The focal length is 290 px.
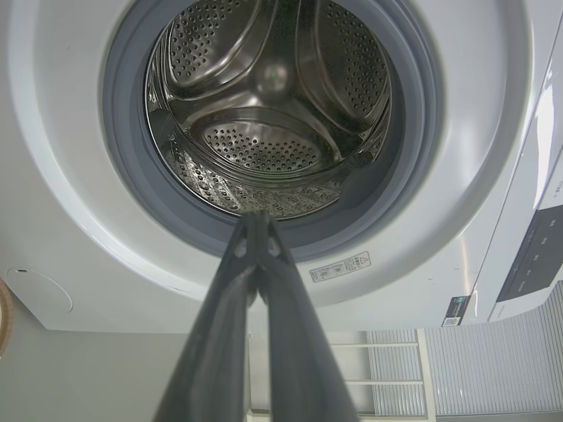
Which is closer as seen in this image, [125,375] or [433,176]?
[433,176]

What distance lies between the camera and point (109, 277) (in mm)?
403

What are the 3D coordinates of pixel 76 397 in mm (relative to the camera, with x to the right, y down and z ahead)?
(-437, 399, 587)

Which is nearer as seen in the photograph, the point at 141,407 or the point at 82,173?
the point at 82,173

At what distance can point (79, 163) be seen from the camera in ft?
1.06

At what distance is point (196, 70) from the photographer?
24.42 inches

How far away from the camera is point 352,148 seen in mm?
706

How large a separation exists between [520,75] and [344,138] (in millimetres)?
451

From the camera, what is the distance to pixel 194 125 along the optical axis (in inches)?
27.17

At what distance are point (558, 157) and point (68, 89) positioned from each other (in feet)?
1.62

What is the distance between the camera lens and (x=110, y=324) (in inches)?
18.75

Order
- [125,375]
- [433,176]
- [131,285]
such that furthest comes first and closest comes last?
1. [125,375]
2. [131,285]
3. [433,176]

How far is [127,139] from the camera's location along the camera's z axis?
1.006 ft

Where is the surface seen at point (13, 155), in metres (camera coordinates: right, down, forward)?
(-0.299, -0.062, 0.297)

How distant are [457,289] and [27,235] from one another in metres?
0.58

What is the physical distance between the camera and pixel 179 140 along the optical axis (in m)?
0.69

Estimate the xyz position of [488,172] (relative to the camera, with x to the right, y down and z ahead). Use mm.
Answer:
(210, -40, 303)

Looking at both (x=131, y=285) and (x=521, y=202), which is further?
(x=131, y=285)

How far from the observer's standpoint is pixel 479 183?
1.025 ft

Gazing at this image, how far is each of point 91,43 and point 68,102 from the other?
0.07m

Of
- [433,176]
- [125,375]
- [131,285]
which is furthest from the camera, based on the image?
[125,375]

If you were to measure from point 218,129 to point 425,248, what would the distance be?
527mm

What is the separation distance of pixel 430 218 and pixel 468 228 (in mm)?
39
